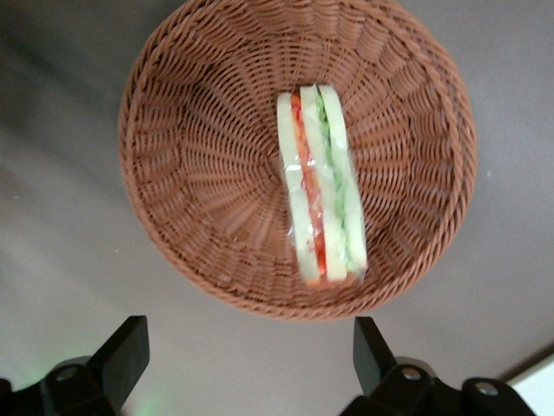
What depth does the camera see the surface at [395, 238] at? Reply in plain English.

The camera is 31.8cm from the surface at [395, 238].

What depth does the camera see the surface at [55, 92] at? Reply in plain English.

The camera is 35.5cm from the surface at [55, 92].

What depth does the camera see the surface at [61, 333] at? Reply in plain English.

The camera is 51.1cm from the surface at [61, 333].

